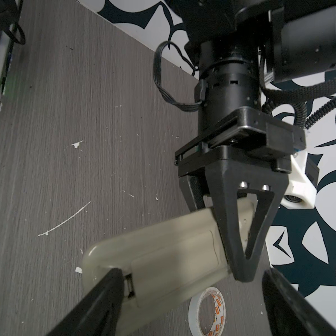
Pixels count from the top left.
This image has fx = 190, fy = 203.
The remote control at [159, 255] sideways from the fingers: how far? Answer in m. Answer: 0.019 meters to the left.
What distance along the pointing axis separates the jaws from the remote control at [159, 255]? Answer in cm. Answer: 1.6 centimeters.
